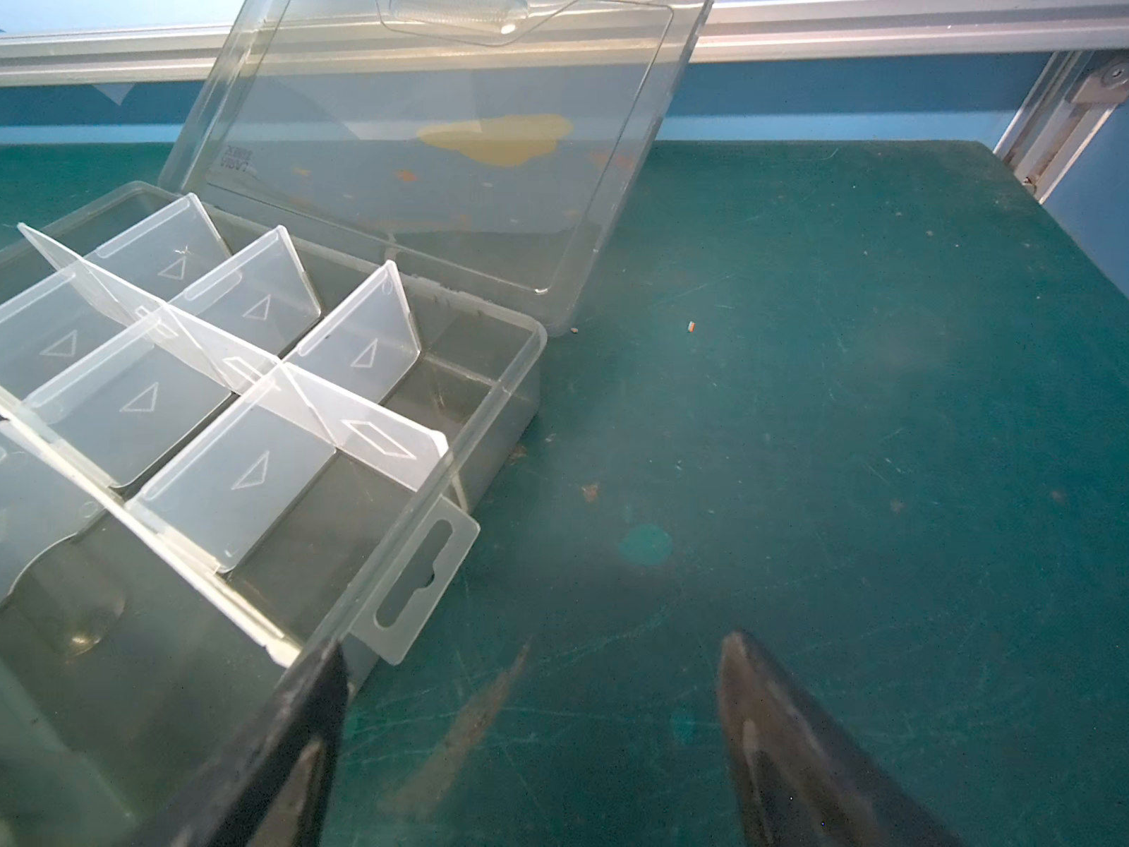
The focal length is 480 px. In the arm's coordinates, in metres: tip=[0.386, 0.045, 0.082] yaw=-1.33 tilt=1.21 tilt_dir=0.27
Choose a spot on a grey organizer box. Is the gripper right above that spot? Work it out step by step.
Grey organizer box: at (48, 615)
Going straight down, the gripper lands at: (530, 745)
Offset right in the picture: about -0.181 m
Offset up in the picture: about 0.037 m
Picture right, in the arm's axes = (cos(yaw), sin(yaw)) = (cos(-1.33), sin(-1.33)) = (0.238, -0.971)
Picture up, in the arm's axes = (-sin(yaw), cos(yaw)) = (0.971, 0.238)
Move = offset right * picture right + offset up * picture up = -0.181 * (0.238, -0.971) + 0.037 * (0.971, 0.238) = (-0.007, 0.185) m
Target = tip + move = (0.386, 0.045) + (-0.007, 0.185) = (0.379, 0.230) m
Distance to move = sqrt((-0.007)^2 + 0.185^2) = 0.185 m
Lined up (within 0.02 m)? 0.185 >= 0.02, so no
